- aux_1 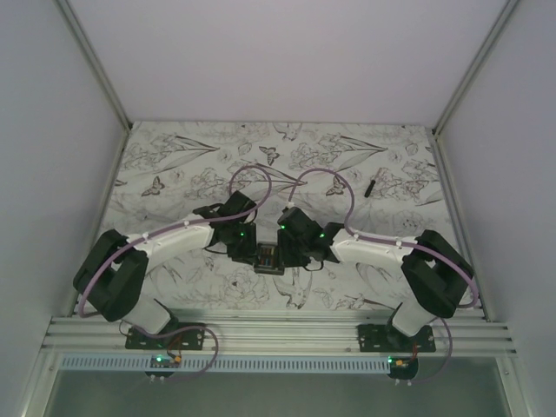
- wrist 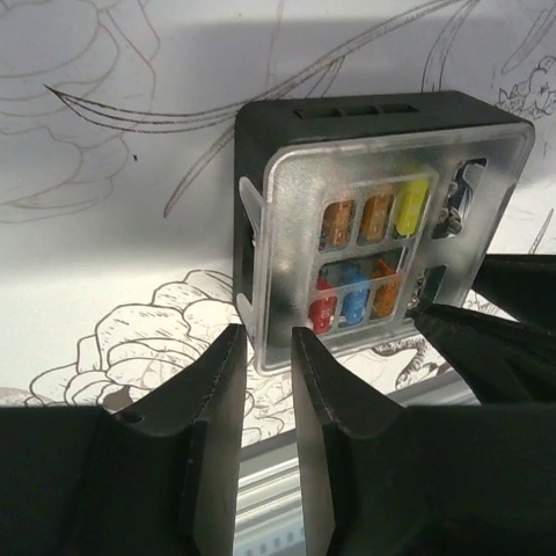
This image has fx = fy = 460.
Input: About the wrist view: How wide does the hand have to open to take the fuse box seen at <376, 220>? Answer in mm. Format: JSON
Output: {"estimate_mm": 89}
